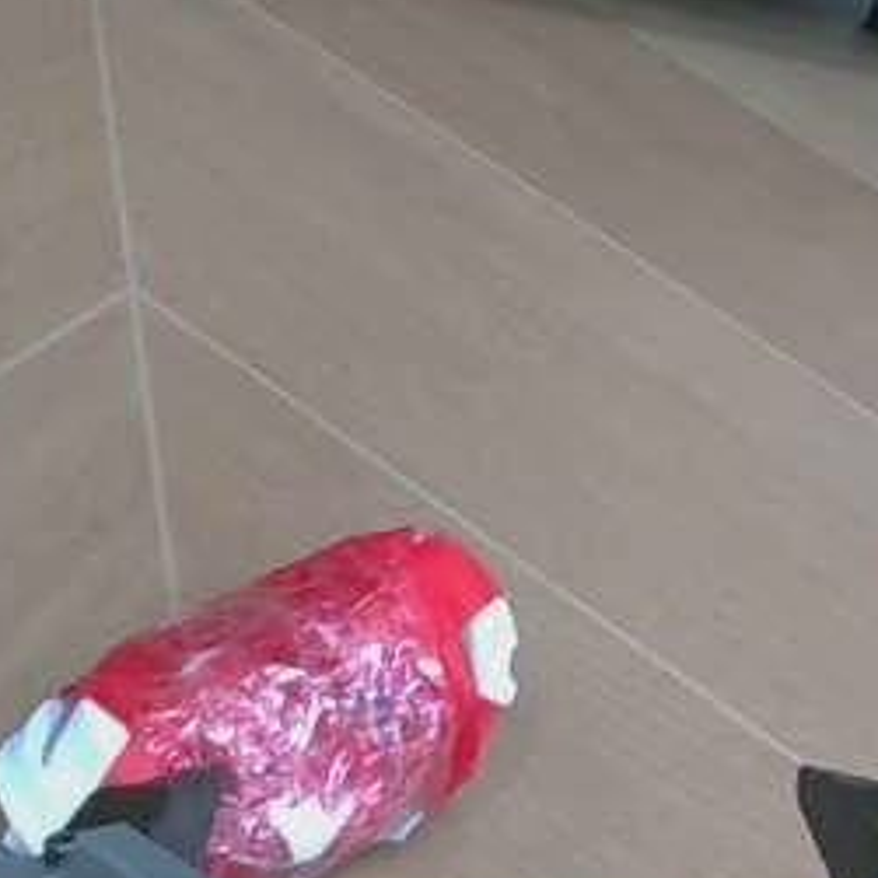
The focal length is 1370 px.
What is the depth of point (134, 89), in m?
0.404
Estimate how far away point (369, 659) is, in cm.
23.9
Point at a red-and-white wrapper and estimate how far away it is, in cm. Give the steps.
Position in the image: (281, 704)
Endpoints: (205, 610), (328, 869)
Apparent span = √((328 - 205)² + (869 - 610)²) = 287 px
Actual span ≈ 4.9 cm
Depth = focal length · actual span / apparent span = 1370 · 4.9 / 287 = 23.4 cm
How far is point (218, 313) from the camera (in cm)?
35.2
